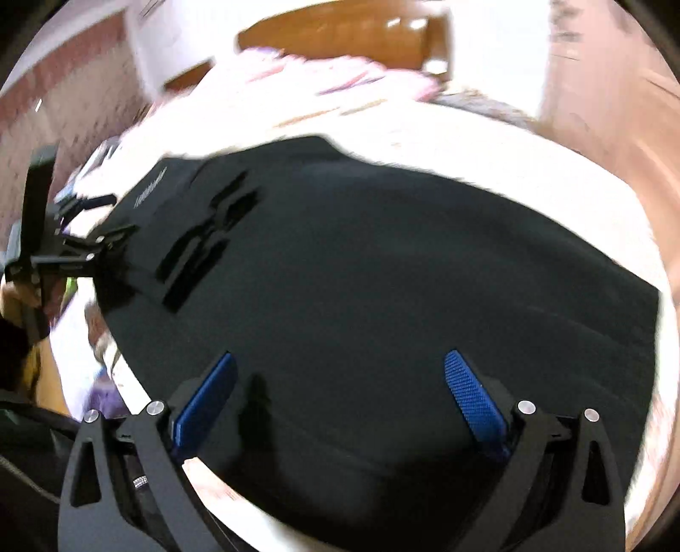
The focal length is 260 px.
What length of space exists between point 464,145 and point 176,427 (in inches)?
14.53

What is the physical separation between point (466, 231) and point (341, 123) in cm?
28.2

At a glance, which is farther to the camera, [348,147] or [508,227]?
[348,147]

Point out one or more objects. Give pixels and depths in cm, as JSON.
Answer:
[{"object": "pants", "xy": [383, 276], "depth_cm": 15.7}]

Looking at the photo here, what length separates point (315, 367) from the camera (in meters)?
0.132

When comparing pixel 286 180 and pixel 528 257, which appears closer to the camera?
pixel 528 257

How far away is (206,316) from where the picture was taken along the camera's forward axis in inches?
6.44

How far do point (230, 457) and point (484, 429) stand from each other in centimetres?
12.1

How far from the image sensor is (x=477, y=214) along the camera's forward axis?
17.5 cm

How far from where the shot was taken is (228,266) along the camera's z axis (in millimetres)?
185

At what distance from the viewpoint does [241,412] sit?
12.1 cm

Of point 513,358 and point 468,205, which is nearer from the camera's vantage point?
point 513,358

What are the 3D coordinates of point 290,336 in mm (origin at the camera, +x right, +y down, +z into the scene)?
(-29, 31, 145)

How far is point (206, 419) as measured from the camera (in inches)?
3.05

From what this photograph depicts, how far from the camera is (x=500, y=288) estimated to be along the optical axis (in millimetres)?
138

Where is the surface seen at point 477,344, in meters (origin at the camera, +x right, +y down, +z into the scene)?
(0.071, 0.033, 0.122)

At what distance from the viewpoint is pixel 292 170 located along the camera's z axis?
240 mm

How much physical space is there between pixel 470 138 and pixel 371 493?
1.263ft
